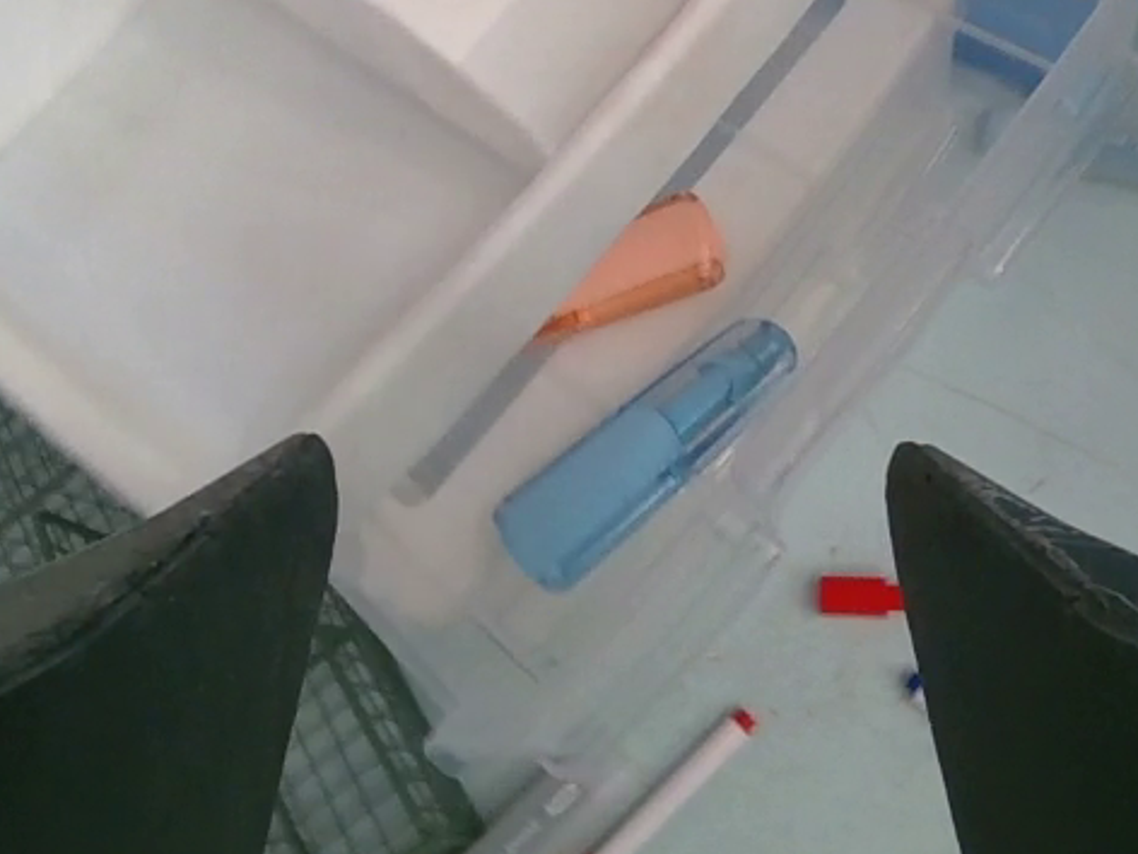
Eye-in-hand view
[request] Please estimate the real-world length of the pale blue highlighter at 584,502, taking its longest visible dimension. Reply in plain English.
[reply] About 8.5 centimetres.
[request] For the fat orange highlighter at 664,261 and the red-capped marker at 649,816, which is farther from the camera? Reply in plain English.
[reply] The red-capped marker, it's more distant.
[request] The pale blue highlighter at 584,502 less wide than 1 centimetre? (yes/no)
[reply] no
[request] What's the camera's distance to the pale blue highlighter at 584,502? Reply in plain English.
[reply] Somewhere near 24.4 centimetres.
